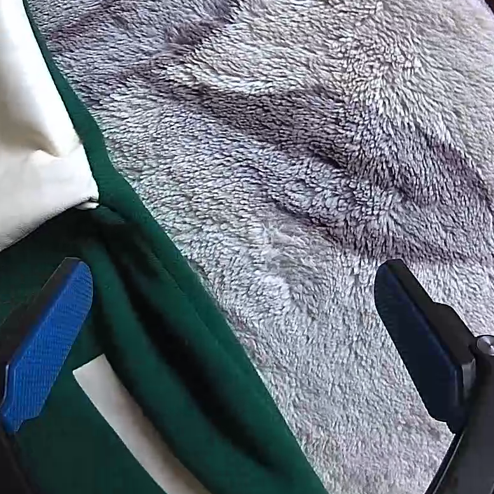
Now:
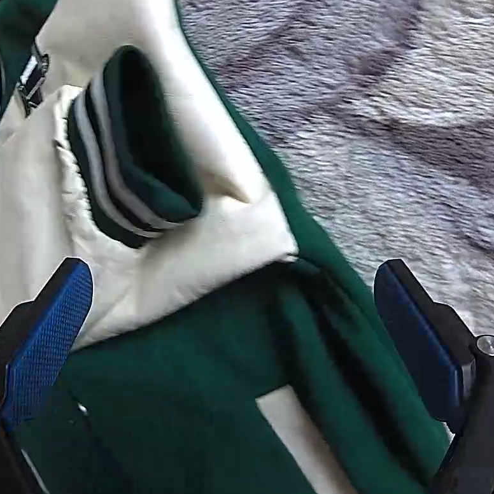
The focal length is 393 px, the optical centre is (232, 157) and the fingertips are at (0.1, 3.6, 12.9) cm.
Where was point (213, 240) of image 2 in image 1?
[19, 190]
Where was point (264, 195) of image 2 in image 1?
[73, 149]
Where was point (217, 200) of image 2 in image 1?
[27, 153]
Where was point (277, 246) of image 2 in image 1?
[78, 193]
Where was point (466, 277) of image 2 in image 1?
[275, 241]
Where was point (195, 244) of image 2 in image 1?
[2, 193]
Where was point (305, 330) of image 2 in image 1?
[110, 290]
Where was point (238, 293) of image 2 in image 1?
[35, 242]
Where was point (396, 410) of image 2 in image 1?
[217, 381]
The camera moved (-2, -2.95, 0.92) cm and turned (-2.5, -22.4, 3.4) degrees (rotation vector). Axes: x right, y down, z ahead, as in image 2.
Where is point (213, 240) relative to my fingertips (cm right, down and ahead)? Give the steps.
Match in image 1: (19, 190)
Lens distortion: noticeable, but triangulation still works here
With the camera's turn undone = (19, 190) rotated by (2.5, 22.4, -3.4) degrees = (192, 177)
Disparity in y = 177 - 240 = -63 px
Pixels from centre = 177 - 157 = 20 px
Depth = (focal length * move down - pixels from centre * move ahead) / disparity = (393 * (-2.95) - 20 * 0.92) / (-63) = (-1159.35 - 18.4) / (-63) = -1177.75 / (-63) = 18.7 cm
Right of the camera = (x - centre x) * depth / focal length = (213 - 232) * 18.7 / 393 = -0.9 cm
Down from the camera = (y - centre y) * depth / focal length = (240 - 157) * 18.7 / 393 = 3.9 cm
From the fingertips = (right, down, depth) - fingertips = (-0.9, 3.9, 18.7) - (0.1, 3.6, 12.9) = (-1.0, 0.3, 5.8) cm
Between the fingers? no
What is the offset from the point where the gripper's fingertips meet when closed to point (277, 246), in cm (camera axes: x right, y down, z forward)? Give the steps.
Match in image 1: (78, 193)
Lens distortion: small
With the camera's turn undone = (78, 193) rotated by (2.5, 22.4, -3.4) degrees = (241, 178)
Disparity in y = 178 - 246 = -68 px
Pixels from centre = 178 - 157 = 21 px
Depth = (focal length * move down - pixels from centre * move ahead) / disparity = (393 * (-2.95) - 21 * 0.92) / (-68) = (-1159.35 - 19.32) / (-68) = -1178.67 / (-68) = 17.3 cm
Right of the camera = (x - centre x) * depth / focal length = (277 - 232) * 17.3 / 393 = 2.0 cm
Down from the camera = (y - centre y) * depth / focal length = (246 - 157) * 17.3 / 393 = 3.9 cm
From the fingertips = (right, down, depth) - fingertips = (2.0, 3.9, 17.3) - (0.1, 3.6, 12.9) = (1.9, 0.3, 4.4) cm
Between the fingers? no
